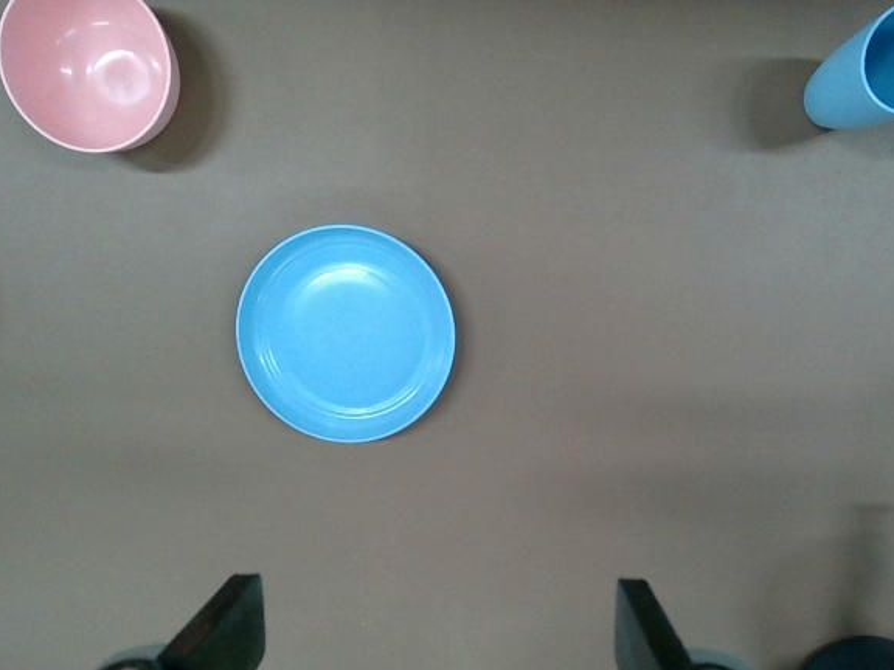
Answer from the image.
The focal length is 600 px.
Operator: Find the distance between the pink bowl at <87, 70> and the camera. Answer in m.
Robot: 0.506
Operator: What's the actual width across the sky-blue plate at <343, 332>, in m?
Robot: 0.200
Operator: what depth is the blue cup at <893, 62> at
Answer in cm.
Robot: 48.5
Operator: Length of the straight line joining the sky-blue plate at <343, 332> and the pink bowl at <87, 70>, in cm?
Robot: 30.7
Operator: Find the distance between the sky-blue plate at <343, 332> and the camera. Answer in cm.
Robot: 55.9
